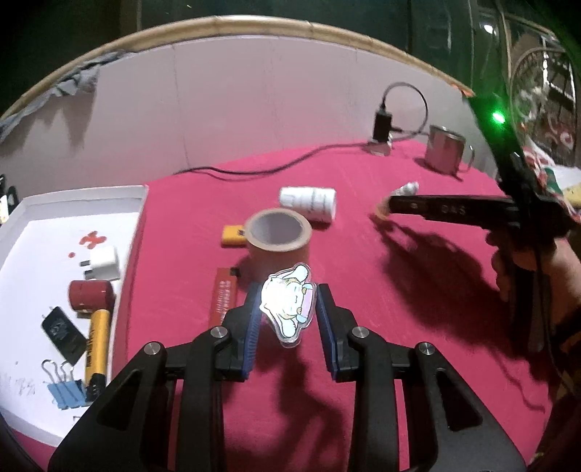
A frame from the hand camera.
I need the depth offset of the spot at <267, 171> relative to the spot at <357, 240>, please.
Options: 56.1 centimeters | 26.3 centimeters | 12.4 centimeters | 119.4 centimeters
12.4 centimeters
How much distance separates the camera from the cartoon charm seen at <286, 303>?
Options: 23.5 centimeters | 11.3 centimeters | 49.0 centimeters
11.3 centimeters
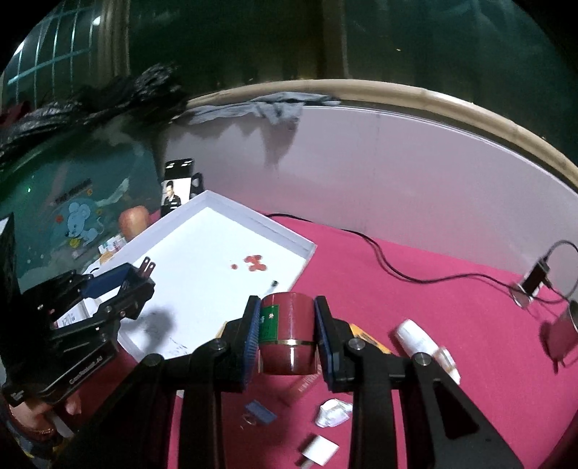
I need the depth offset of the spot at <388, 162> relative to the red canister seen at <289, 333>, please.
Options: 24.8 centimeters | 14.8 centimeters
24.8 centimeters
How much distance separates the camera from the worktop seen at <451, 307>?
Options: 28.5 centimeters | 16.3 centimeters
28.5 centimeters
